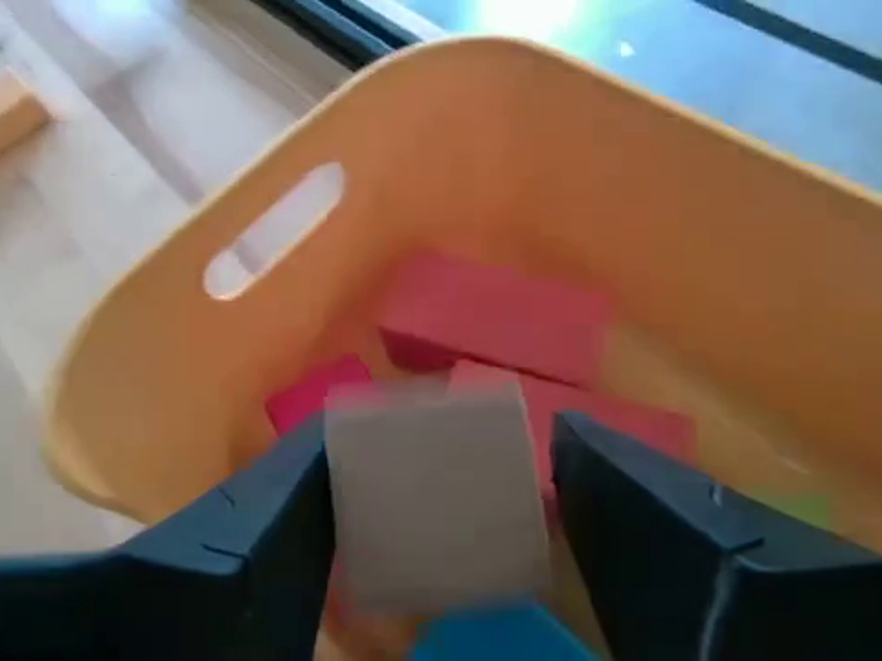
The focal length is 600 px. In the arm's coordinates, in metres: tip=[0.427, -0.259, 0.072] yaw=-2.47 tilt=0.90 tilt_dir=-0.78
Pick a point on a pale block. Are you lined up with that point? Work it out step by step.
Pale block: at (438, 481)
Going straight down, the gripper lands at: (455, 432)
Offset right in the picture ≈ -0.002 m
Offset up in the picture ≈ -0.015 m
Picture right, in the arm's axes = (cos(yaw), sin(yaw)) = (cos(-2.47), sin(-2.47)) = (-0.783, -0.622)
Picture up, in the arm's axes = (-sin(yaw), cos(yaw)) = (0.622, -0.783)
Move = offset right × picture right + offset up × picture up = -0.002 × (-0.783, -0.622) + (-0.015) × (0.622, -0.783) = (-0.008, 0.013) m
New position = tip + move = (0.427, -0.259) + (-0.008, 0.013) = (0.419, -0.246) m
Length of the move = √((-0.008)² + 0.013²) = 0.015 m
Lined up (within 0.02 m)? 0.015 < 0.02, so yes
